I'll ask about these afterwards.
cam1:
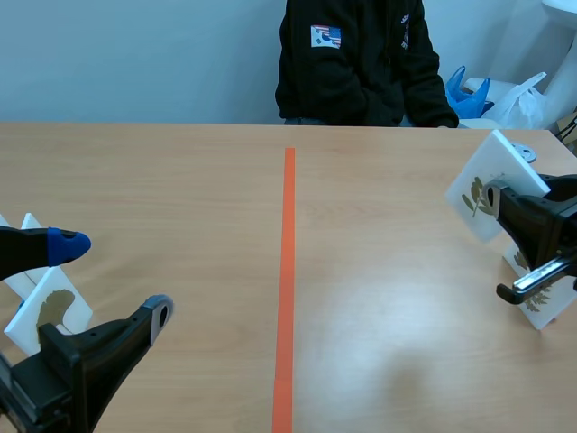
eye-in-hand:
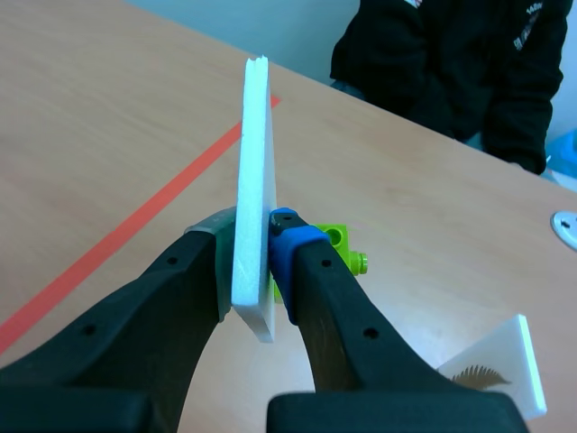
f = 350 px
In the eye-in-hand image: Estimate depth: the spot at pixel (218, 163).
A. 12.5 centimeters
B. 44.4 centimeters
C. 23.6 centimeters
B. 44.4 centimeters
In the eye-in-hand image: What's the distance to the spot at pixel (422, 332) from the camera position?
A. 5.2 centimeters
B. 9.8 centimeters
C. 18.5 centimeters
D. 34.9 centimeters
D. 34.9 centimeters
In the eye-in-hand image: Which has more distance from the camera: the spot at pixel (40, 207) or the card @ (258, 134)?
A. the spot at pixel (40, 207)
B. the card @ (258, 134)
A. the spot at pixel (40, 207)
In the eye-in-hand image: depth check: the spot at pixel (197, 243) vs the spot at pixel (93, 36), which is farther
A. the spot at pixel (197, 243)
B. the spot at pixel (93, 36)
B. the spot at pixel (93, 36)
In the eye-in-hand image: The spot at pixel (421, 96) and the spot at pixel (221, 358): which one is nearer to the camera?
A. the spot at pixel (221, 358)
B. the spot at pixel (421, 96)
A. the spot at pixel (221, 358)
